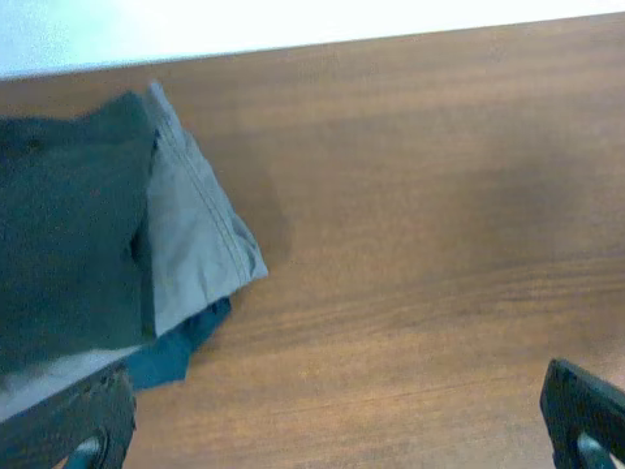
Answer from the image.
I'm aiming for the wrinkled cloth at 41,266: left or right from here?
A. left
B. right
A
Is the wrinkled cloth at 41,266 beyond where the jaws end up after a 19 inches advance along their pointing direction?
A. No
B. Yes
A
